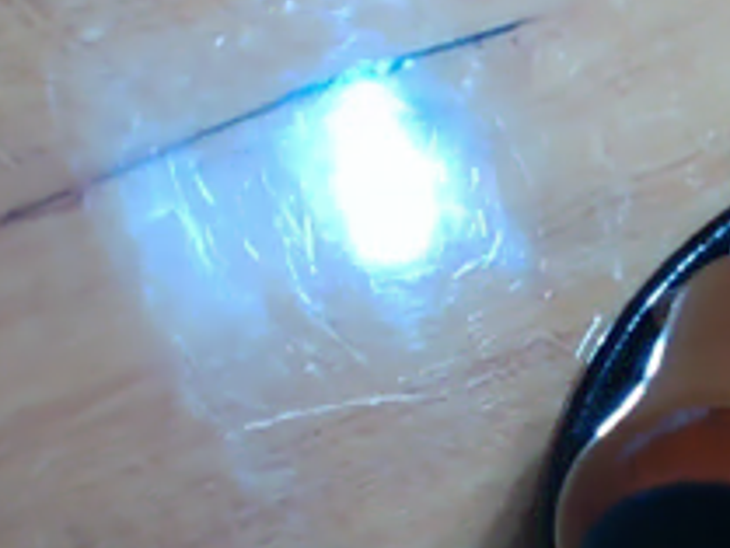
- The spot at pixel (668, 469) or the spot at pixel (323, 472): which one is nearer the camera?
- The spot at pixel (668, 469).
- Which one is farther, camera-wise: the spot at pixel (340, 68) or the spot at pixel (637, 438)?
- The spot at pixel (340, 68).
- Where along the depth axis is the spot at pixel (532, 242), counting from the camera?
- Around 42 cm.
